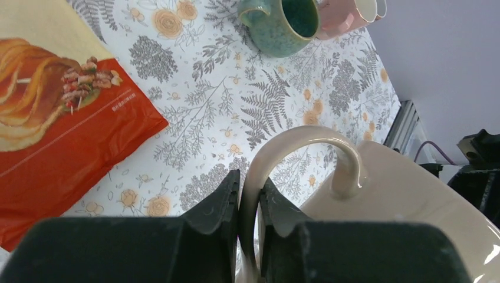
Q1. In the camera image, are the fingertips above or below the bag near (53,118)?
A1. below

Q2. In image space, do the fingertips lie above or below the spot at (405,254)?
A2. above

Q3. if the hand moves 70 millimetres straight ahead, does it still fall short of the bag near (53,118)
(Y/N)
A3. Y

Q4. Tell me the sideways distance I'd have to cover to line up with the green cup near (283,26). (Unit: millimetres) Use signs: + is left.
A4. -49

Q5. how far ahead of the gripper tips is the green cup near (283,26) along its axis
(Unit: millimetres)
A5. 292

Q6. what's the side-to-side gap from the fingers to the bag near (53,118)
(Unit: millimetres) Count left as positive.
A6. +196

